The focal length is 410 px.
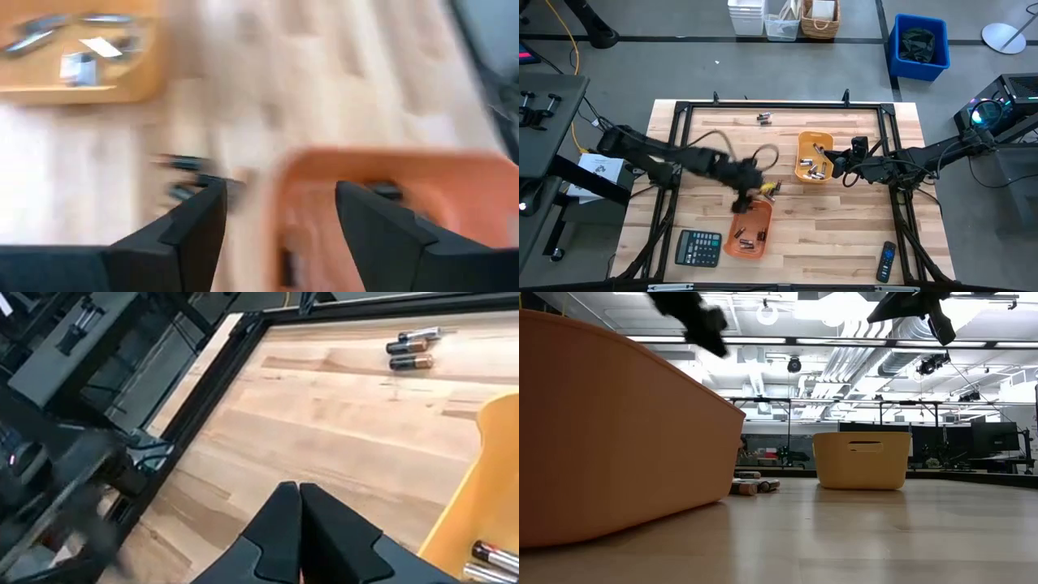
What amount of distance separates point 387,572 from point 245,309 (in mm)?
3135

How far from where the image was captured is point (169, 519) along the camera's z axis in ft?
2.053

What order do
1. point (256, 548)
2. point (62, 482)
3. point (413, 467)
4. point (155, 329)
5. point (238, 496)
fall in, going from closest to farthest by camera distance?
point (256, 548), point (62, 482), point (413, 467), point (238, 496), point (155, 329)

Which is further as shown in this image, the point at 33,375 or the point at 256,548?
the point at 33,375

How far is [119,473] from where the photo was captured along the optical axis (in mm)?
655

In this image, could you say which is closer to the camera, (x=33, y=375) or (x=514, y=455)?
(x=514, y=455)

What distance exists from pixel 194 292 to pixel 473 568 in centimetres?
365.0

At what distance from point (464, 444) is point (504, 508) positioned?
0.078m

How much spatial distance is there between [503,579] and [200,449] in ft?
1.562

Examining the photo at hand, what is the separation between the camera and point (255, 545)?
0.070m

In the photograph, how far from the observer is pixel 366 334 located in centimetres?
57.0

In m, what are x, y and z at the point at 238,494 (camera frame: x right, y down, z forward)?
(-0.027, 0.074, 0.555)

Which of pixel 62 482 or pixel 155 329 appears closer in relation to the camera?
pixel 62 482

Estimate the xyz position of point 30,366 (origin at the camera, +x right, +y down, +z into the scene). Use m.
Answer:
(-0.686, -0.214, 1.233)

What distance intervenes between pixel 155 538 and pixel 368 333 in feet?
1.405

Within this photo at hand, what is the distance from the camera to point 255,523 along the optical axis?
3.12 inches

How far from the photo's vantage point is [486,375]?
0.411 m

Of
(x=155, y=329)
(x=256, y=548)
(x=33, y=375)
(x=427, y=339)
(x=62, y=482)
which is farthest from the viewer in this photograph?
(x=155, y=329)

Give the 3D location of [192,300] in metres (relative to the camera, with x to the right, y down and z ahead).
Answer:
(-0.589, -1.226, 3.659)

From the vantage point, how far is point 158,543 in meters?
0.607

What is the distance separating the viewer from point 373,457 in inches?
17.50

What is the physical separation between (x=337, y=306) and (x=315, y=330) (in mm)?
50

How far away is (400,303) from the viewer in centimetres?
54.0
